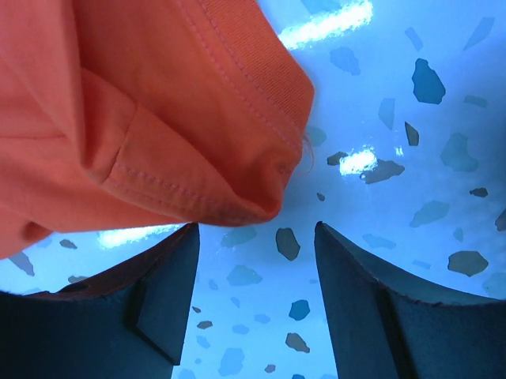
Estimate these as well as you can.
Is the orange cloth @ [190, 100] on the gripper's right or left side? Left.
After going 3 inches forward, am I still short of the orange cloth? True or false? False.
